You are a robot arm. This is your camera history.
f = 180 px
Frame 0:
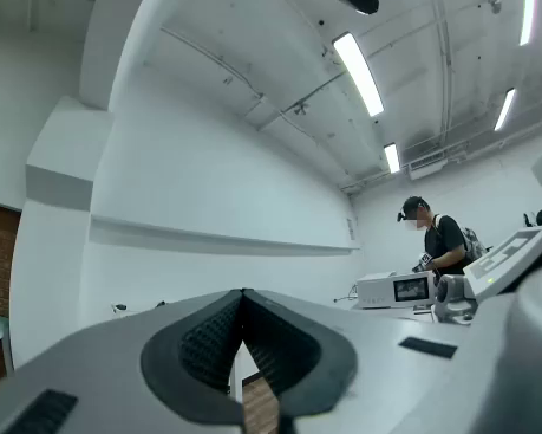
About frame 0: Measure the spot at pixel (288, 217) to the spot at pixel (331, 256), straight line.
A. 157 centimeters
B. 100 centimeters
A.
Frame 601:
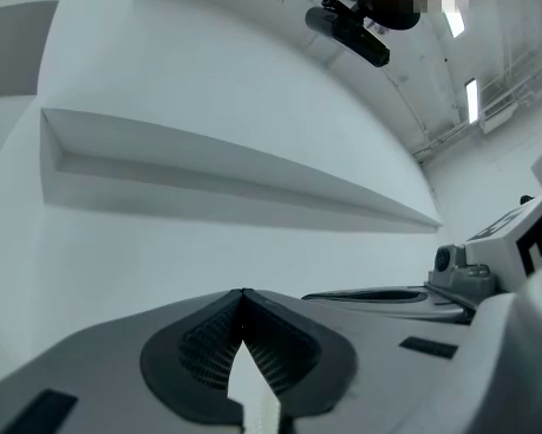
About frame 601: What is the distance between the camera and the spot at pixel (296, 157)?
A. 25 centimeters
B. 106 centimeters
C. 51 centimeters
C.
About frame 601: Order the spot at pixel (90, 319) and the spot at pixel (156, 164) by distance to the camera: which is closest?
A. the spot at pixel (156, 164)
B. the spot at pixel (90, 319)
B.
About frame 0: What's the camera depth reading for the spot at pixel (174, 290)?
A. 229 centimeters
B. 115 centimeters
B.
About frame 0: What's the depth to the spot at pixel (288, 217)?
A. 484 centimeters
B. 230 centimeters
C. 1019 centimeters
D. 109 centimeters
B.
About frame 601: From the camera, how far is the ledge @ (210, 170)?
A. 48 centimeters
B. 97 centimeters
A.
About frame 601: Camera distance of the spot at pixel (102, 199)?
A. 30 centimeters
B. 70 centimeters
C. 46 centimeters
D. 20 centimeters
A.
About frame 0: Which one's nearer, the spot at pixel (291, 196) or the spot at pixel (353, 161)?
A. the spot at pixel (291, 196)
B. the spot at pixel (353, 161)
A.
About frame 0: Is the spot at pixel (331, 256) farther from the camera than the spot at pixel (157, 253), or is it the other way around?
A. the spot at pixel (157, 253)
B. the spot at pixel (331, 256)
B.
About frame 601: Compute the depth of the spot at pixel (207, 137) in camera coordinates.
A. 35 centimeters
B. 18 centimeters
A.
